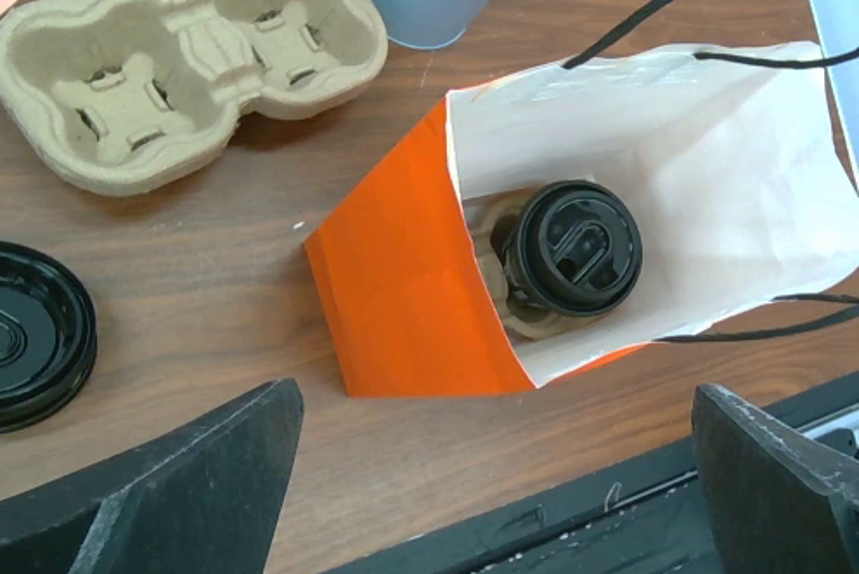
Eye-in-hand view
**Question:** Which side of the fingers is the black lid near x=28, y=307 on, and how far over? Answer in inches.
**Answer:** 9.9 to the left

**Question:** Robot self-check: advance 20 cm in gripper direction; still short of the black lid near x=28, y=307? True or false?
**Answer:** false

